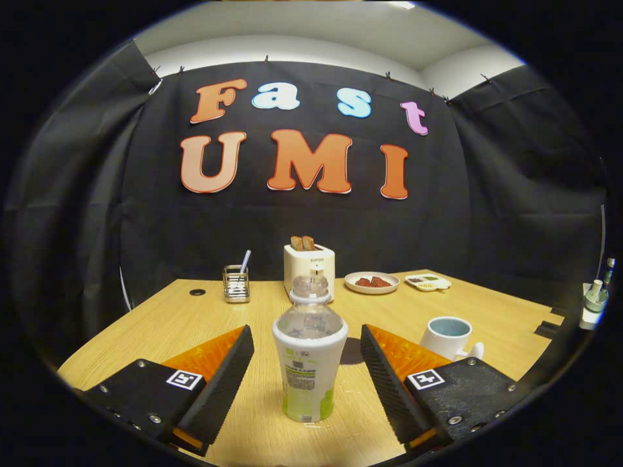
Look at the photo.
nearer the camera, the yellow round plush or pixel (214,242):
not in this picture
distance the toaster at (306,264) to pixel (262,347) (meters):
0.25
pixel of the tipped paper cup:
not in this picture
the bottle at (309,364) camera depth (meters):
0.13
